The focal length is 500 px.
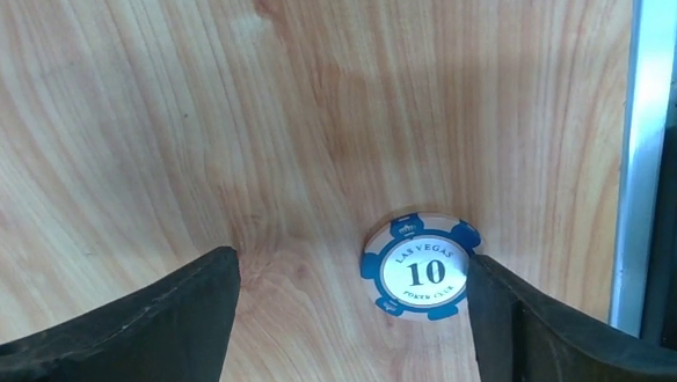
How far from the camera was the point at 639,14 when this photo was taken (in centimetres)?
11.1

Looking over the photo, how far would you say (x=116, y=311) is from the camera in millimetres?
97

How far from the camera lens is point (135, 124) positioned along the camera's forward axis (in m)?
0.131

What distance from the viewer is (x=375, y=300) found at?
0.504ft

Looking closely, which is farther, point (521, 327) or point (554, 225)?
point (554, 225)

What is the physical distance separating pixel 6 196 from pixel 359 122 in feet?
0.334

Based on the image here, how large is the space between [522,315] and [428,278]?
58 mm

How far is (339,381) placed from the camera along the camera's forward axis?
17.5cm

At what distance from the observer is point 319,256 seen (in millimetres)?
149

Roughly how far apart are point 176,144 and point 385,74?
0.057 metres

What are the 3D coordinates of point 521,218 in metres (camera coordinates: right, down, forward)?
(0.052, 0.008, 0.139)

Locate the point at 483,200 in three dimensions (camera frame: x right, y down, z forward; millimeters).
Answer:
(41, 3, 137)

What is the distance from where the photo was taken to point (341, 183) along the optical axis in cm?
13.7

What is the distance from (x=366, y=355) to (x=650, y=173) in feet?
0.344

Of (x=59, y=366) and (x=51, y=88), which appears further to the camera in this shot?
(x=51, y=88)

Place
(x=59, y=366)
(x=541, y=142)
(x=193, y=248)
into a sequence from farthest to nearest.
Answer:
(x=193, y=248) > (x=541, y=142) > (x=59, y=366)

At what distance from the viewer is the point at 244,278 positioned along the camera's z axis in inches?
6.09
